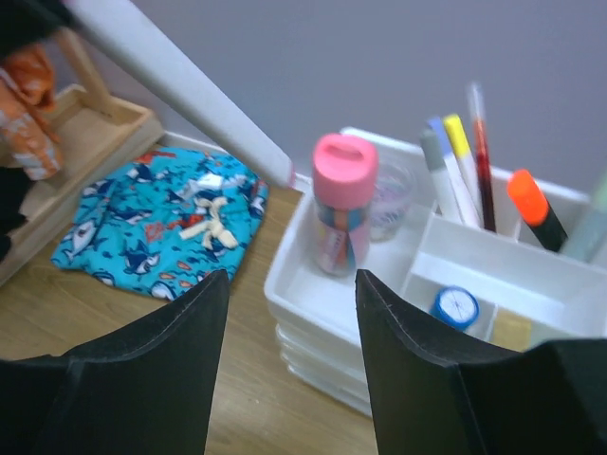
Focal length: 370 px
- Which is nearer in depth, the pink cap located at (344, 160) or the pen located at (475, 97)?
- Closer: the pink cap
